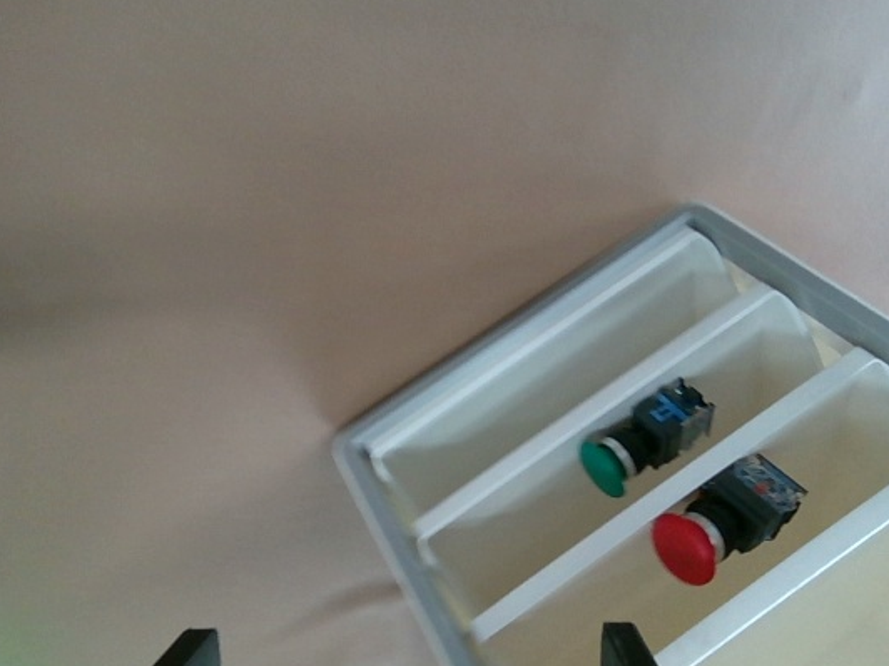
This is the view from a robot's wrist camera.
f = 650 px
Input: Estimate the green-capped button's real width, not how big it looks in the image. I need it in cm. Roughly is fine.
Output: 4 centimeters.
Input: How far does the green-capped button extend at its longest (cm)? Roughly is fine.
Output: 8 centimeters.
